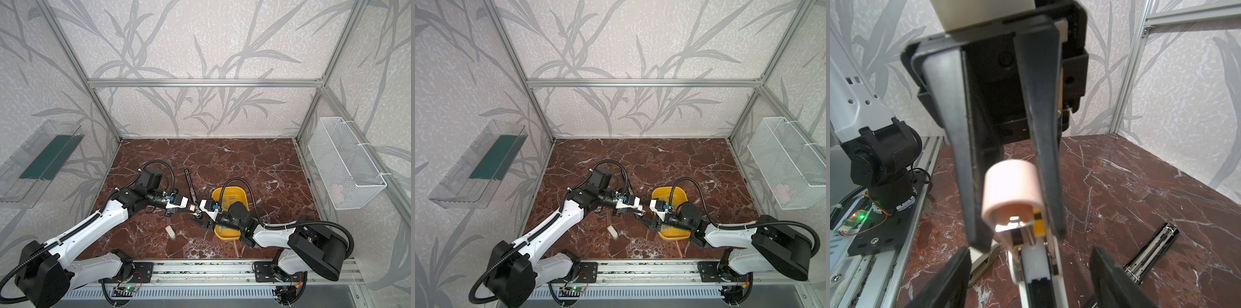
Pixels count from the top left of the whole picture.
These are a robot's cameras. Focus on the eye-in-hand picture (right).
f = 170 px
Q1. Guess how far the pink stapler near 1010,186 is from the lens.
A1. It's roughly 5.5 cm from the lens.

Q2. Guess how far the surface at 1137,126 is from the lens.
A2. It's roughly 72.3 cm from the lens.

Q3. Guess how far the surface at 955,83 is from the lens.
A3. It's roughly 7.2 cm from the lens.

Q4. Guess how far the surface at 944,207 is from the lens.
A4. It's roughly 34.2 cm from the lens.

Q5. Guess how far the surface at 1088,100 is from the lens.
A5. It's roughly 73.8 cm from the lens.

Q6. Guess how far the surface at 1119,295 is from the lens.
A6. It's roughly 6.5 cm from the lens.

